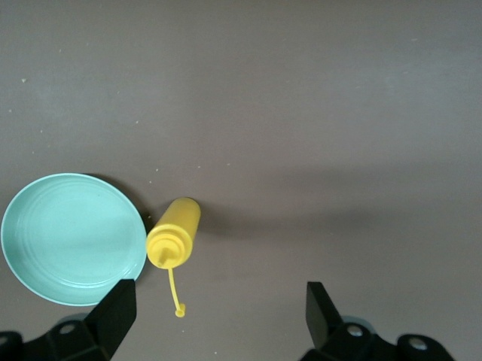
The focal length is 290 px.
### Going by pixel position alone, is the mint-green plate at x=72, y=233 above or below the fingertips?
Above

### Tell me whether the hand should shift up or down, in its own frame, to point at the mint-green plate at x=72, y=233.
down

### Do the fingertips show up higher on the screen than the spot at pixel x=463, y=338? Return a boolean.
True

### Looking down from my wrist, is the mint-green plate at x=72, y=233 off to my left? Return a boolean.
True

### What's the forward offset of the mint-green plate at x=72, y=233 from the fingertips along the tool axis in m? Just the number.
0.26

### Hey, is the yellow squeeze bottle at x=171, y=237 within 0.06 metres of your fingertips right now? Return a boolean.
False

